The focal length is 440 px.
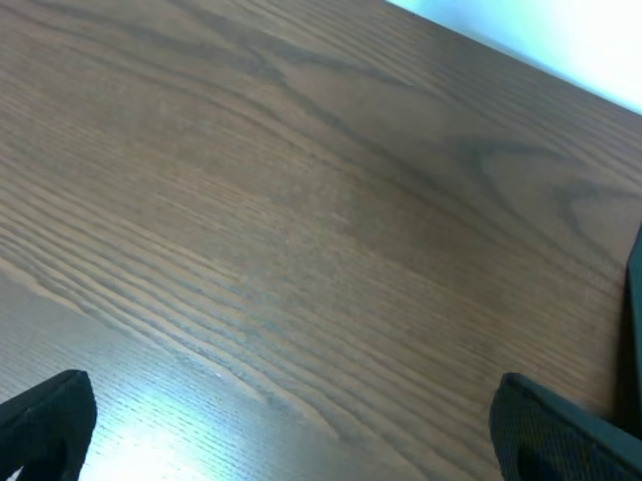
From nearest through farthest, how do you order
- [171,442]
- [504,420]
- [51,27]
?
[504,420], [171,442], [51,27]

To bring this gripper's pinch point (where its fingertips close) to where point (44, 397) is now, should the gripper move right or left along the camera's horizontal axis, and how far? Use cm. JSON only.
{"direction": "left", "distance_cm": 4.2}

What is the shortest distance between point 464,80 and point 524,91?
5.3 cm

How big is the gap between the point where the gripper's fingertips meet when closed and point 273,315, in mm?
247

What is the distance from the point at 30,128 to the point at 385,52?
30.8 cm

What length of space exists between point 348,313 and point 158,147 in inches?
8.08

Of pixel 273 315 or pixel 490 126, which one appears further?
pixel 490 126

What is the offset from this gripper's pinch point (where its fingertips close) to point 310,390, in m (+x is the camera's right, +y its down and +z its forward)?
(0.000, 0.081, 0.238)

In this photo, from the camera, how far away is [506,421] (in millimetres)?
92

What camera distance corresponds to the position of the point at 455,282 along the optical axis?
1.170ft

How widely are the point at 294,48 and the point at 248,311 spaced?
22.8cm

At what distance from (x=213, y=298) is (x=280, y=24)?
0.24 metres

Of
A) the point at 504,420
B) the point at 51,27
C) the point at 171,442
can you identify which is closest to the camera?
the point at 504,420

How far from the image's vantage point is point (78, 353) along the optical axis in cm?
31.9

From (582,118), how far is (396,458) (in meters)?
0.33

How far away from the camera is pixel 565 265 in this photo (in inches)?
14.48

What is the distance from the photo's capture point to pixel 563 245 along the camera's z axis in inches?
14.58

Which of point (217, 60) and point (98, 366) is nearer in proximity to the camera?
point (98, 366)

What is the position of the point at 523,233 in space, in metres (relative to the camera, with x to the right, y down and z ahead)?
(0.166, -0.006, 0.369)

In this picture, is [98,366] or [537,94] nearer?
[98,366]

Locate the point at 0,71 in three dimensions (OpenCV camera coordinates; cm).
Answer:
(-27.2, -14.4, 34.6)

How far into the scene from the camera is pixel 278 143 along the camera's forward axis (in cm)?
36.0

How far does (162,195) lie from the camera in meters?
0.34

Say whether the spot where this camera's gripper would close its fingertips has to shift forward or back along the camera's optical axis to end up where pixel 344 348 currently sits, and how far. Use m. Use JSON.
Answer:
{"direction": "forward", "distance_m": 0.245}

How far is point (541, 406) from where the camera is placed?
8.0 cm

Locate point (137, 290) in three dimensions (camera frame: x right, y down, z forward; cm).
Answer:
(-14.5, 3.9, 33.1)

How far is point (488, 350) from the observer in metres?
0.35
